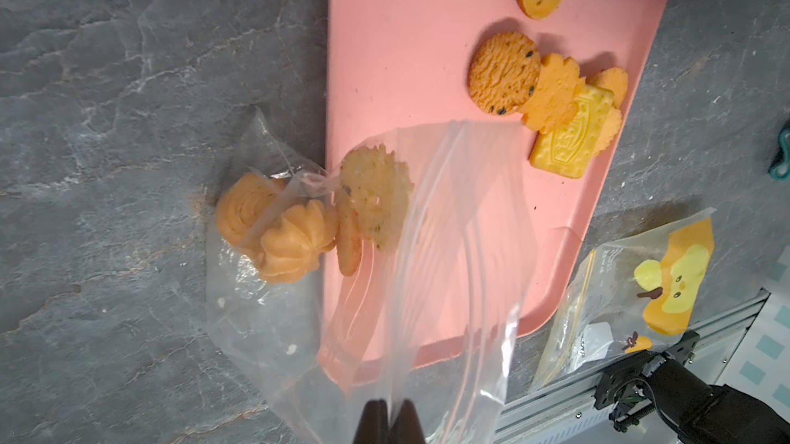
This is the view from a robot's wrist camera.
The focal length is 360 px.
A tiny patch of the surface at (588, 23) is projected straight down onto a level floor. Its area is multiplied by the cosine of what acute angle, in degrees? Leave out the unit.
1

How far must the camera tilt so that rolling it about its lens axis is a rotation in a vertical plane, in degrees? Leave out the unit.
53

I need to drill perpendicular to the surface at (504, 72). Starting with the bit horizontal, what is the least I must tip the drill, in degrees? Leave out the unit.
72

